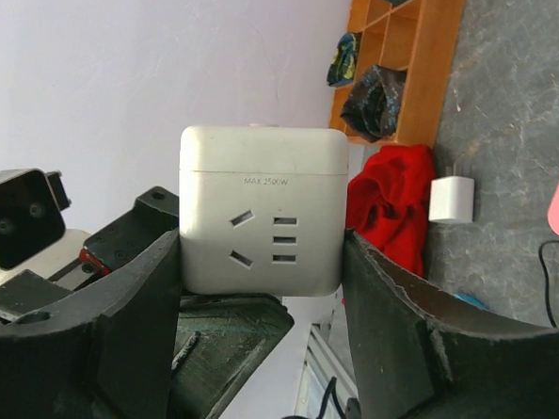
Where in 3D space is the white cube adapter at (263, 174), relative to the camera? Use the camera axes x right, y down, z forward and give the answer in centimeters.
(-0.2, -0.6, 13.0)

